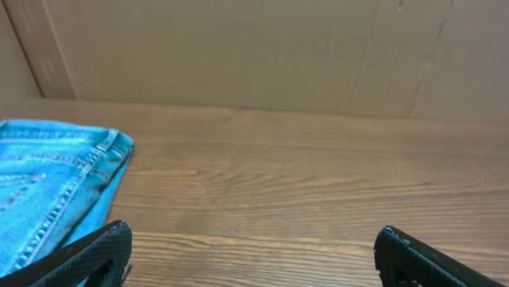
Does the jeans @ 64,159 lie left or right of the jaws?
left
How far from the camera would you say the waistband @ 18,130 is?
36.5 cm
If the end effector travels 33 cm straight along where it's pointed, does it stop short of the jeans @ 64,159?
nope
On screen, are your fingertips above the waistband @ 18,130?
nope
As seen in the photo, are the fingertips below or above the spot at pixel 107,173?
below
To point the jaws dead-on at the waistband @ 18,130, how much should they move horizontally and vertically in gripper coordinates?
left by 33.8 cm / down by 7.1 cm
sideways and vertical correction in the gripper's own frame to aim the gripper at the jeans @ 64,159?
left by 23.8 cm / down by 8.6 cm
